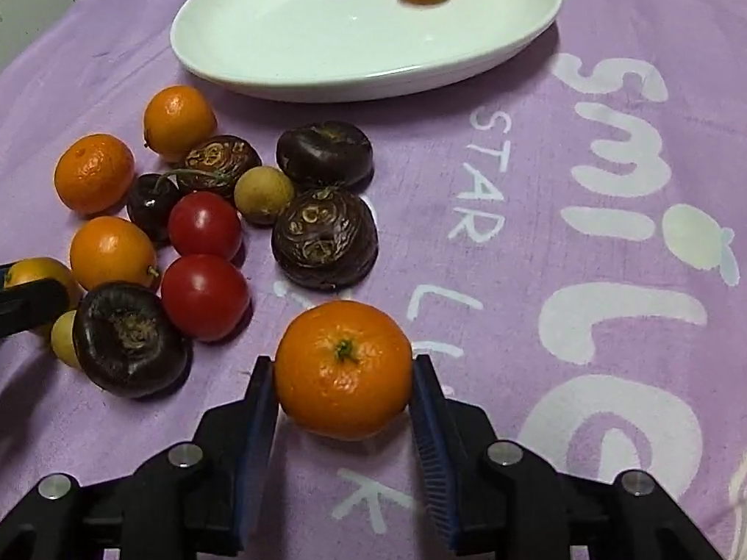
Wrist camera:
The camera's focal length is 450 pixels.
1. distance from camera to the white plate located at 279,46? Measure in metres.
0.265m
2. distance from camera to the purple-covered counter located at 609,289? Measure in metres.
0.145m
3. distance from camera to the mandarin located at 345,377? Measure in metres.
0.105m
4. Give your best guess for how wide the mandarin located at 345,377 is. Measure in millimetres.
35mm
